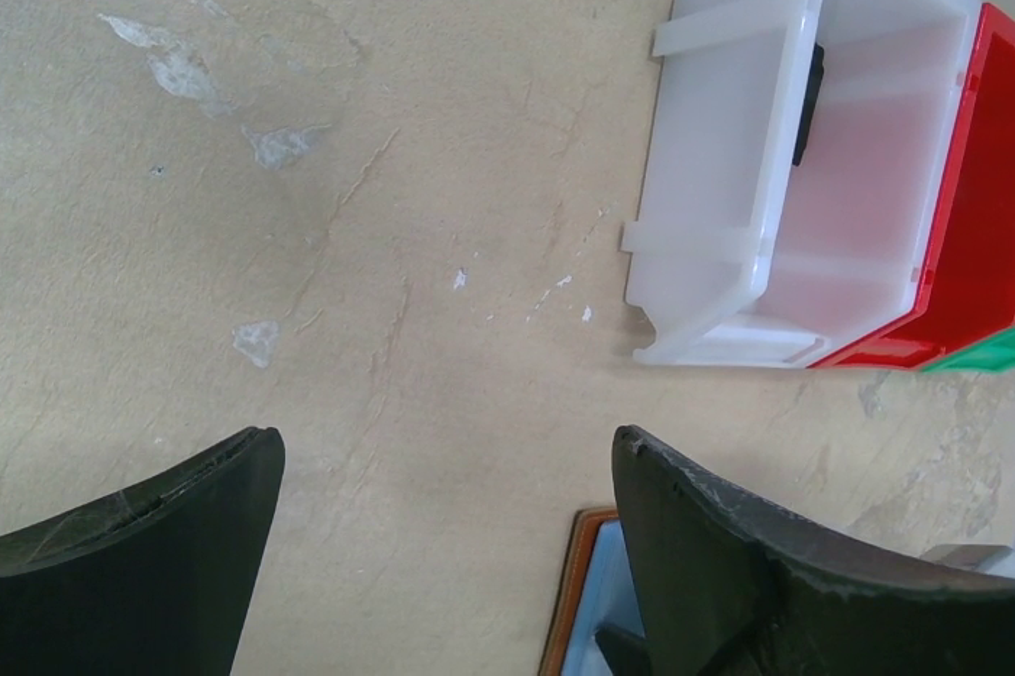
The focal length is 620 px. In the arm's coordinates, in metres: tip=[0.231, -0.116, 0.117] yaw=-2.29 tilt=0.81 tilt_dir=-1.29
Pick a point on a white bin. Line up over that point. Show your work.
White bin: at (742, 233)
Spot straight below the gripper: (319, 358)
Offset right in the image ≈ 0.144 m
Offset up in the image ≈ 0.048 m
Image right, in the arm's axes = (cos(yaw), sin(yaw)) = (cos(-2.29), sin(-2.29)) = (-0.659, -0.752)
Image up, in the arm's axes = (-sin(yaw), cos(yaw)) = (0.752, -0.659)
Move = offset right × image right + offset up × image up = 0.144 × (-0.659, -0.752) + 0.048 × (0.752, -0.659) = (-0.059, -0.140) m
Target = tip + move = (0.231, -0.116) + (-0.059, -0.140) = (0.172, -0.256) m
Distance to move = √((-0.059)² + (-0.140)²) = 0.152 m
Lined up before moving (within 0.02 m)? 0.152 ≥ 0.02, so no
